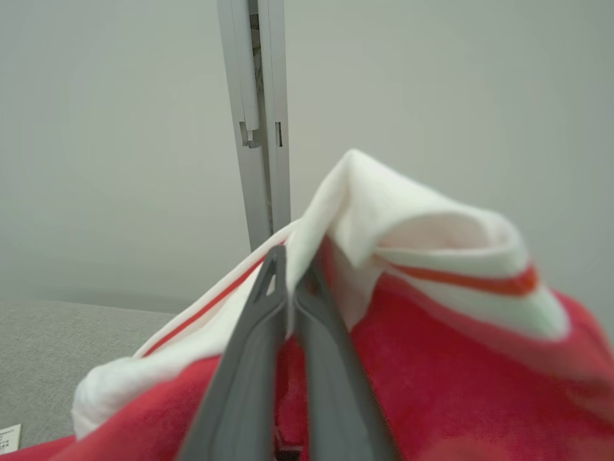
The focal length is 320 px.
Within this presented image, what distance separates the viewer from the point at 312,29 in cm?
39.6

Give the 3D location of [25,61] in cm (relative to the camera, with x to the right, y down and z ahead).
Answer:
(-43.1, -26.0, 43.2)

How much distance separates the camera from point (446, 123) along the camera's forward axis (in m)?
0.435

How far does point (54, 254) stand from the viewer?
1.994 ft

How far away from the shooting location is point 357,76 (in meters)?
0.419

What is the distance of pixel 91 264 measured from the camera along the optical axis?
0.609 metres

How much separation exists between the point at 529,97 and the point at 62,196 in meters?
0.750

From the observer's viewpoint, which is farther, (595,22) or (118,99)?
(118,99)

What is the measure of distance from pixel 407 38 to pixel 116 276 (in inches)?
25.70

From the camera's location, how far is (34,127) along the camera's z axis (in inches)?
19.04

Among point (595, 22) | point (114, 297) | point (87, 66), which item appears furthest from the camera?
point (114, 297)

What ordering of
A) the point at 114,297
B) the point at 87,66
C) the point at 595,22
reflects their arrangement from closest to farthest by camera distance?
the point at 595,22
the point at 87,66
the point at 114,297

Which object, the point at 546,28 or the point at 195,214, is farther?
the point at 195,214

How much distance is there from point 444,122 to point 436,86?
1.89 inches

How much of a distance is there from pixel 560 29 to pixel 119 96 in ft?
1.904

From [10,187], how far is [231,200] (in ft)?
1.447

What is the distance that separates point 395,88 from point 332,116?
0.088 metres

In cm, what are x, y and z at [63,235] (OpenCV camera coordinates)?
(-48.4, 1.0, 58.2)

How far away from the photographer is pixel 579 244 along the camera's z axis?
49.5 centimetres

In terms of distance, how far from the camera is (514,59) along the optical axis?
392 mm

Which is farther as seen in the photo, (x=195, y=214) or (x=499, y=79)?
(x=195, y=214)

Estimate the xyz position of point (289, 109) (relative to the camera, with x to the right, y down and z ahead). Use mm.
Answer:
(-25, -172, 448)

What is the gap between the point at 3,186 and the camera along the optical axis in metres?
0.543
